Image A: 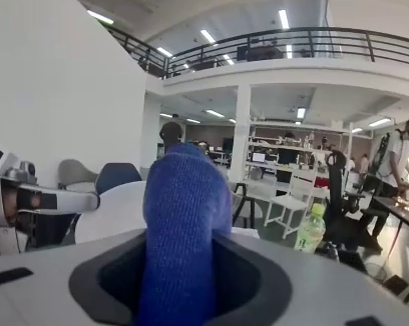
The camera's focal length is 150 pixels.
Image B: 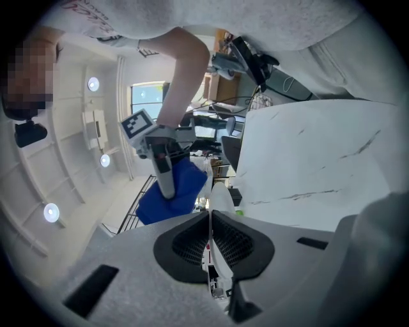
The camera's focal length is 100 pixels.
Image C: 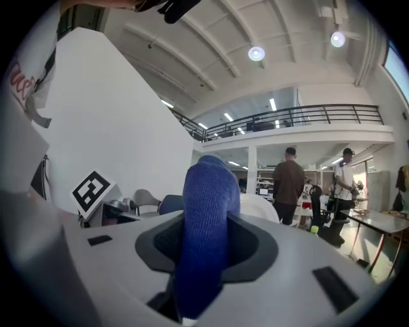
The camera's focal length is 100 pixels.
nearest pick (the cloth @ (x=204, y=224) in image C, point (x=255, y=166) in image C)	The cloth @ (x=204, y=224) in image C
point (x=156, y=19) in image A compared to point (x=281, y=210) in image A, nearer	Point (x=281, y=210) in image A
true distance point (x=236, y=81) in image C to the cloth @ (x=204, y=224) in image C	19.6 ft
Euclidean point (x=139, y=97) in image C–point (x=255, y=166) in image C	11.1 ft
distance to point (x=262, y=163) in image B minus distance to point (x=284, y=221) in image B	0.5 ft
